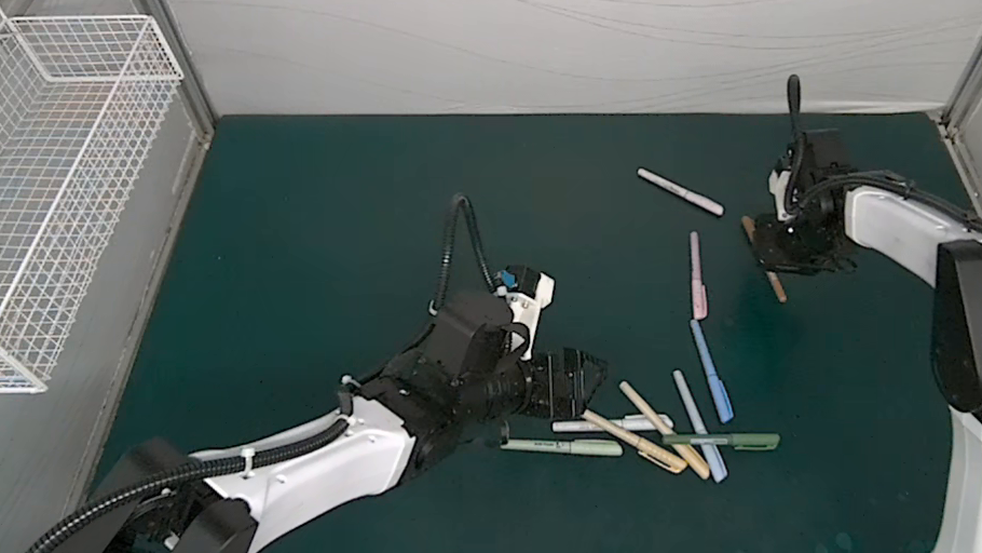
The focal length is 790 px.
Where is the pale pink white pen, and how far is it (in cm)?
(678, 190), 115.3 cm
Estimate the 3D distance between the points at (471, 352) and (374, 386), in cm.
8.4
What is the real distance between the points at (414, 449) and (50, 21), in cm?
55.3
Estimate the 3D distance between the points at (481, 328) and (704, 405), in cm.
38.1
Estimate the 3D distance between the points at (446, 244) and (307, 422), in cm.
18.6
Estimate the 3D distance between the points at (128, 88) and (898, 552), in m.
0.901
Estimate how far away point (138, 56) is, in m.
0.740
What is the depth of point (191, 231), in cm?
113.4
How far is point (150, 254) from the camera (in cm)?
111.8
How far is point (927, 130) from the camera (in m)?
1.258
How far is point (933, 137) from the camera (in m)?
1.247
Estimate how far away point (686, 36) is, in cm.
116.6
